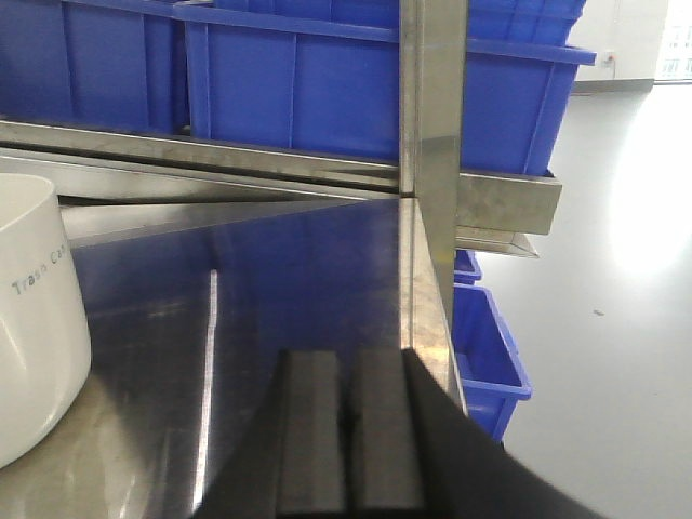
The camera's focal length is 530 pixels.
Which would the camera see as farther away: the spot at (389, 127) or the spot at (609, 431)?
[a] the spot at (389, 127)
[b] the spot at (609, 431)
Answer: b
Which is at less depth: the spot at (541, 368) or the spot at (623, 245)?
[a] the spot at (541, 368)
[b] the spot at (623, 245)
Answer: a
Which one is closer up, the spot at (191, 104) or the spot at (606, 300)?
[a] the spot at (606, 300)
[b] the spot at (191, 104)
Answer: b
